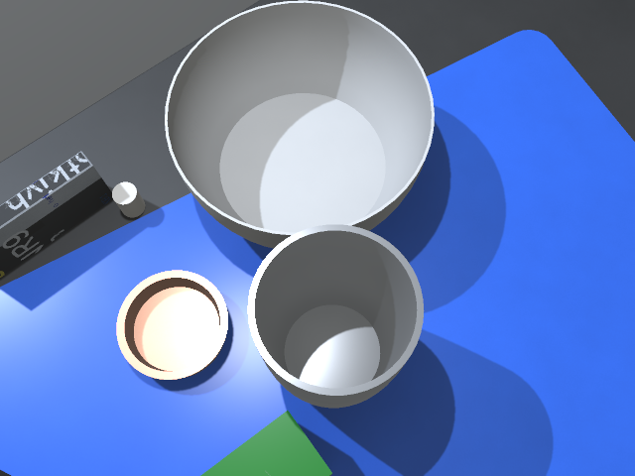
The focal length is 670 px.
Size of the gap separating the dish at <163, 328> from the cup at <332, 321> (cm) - 2.7 cm
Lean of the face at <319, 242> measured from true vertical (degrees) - 0°
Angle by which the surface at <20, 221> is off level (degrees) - 89°
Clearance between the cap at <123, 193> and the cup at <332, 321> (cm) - 11.2 cm
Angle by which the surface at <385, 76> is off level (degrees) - 75°
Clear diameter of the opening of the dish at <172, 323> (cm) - 5.4 cm
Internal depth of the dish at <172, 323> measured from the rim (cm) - 1.2 cm
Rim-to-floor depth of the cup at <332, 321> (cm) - 10.0 cm
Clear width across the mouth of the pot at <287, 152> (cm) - 14.3 cm
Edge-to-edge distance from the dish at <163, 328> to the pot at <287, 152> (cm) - 3.2 cm
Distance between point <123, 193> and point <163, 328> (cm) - 8.4 cm
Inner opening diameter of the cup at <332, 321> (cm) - 7.0 cm
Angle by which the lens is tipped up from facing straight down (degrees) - 21°
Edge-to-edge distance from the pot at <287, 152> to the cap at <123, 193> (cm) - 3.5 cm
